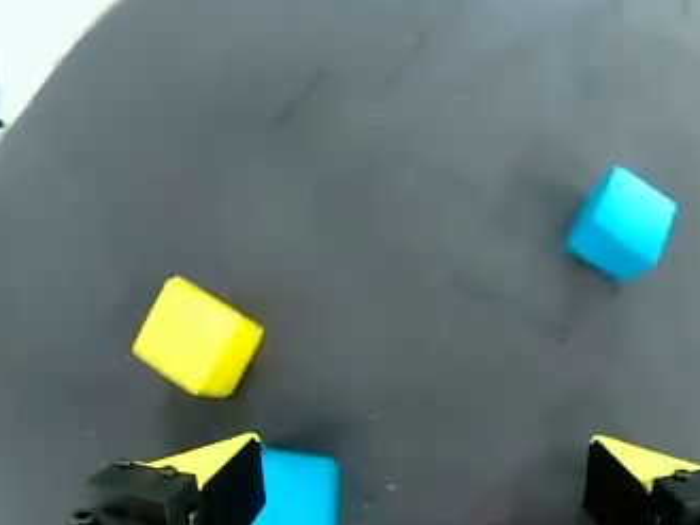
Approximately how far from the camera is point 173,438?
160 millimetres

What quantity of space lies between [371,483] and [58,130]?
0.246 m

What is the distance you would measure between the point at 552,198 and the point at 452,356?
0.264ft

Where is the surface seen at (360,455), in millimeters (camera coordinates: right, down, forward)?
(2, 70, 153)

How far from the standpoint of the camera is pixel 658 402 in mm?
145

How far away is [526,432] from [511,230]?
3.18 inches

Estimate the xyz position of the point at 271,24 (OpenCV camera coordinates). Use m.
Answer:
(-0.047, -0.129, 0.218)

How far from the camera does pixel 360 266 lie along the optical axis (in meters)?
0.174

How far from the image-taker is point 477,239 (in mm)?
173

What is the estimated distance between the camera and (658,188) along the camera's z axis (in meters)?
0.173

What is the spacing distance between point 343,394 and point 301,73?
149 millimetres

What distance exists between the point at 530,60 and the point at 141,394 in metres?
0.239

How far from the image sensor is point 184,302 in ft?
0.475

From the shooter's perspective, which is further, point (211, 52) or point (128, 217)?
point (211, 52)

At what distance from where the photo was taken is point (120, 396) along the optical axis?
167 millimetres

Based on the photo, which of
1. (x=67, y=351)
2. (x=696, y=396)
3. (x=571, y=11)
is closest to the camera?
(x=696, y=396)

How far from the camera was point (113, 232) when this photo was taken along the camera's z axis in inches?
7.43

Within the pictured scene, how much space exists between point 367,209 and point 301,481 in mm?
106

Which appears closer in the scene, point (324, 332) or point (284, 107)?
point (324, 332)

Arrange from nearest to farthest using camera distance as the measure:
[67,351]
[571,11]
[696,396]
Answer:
[696,396]
[67,351]
[571,11]

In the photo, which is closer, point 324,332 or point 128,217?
point 324,332

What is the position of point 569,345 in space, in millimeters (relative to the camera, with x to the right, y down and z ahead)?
(84, 32, 157)

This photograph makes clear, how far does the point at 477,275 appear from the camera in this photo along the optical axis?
16.9cm
